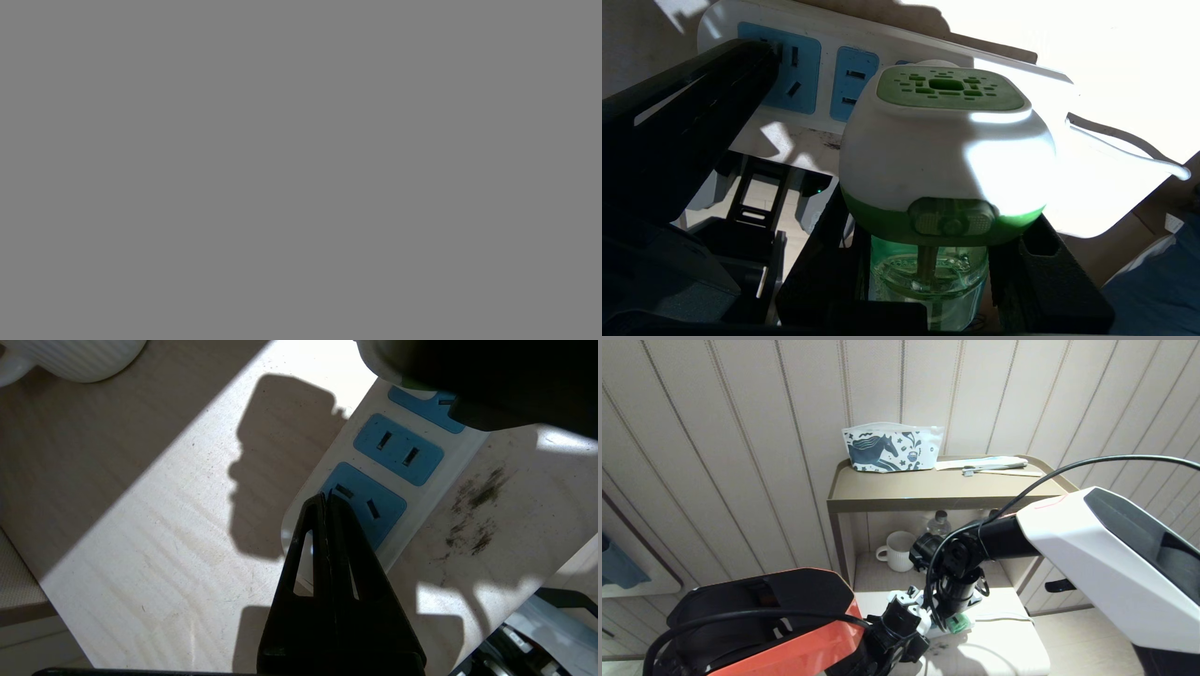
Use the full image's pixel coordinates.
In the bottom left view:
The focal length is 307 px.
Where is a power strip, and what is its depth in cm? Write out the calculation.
Location: (397, 447)
Edges: (330, 447), (427, 515)
Size in the image = √((427 - 330)² + (515 - 447)²) = 118 px
Physical size ≈ 5.0 cm
Depth = focal length · physical size / size in the image = 307 · 5.0 / 118 = 13.0 cm
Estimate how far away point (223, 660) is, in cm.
17.2
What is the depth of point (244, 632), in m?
0.17
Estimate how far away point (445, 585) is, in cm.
14.9
